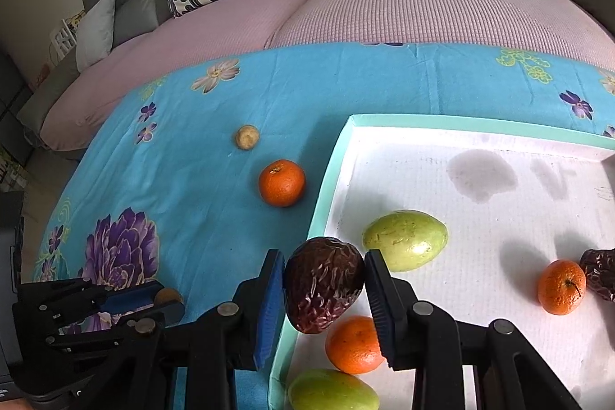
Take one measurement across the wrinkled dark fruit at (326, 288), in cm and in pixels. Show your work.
True size: about 3.3 cm
Edge pixels: (292, 254), (346, 309)
Apparent size = sqrt((346 - 292)^2 + (309 - 254)^2) = 77 px
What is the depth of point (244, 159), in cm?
27.1
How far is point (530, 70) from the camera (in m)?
0.242
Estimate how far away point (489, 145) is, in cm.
20.2
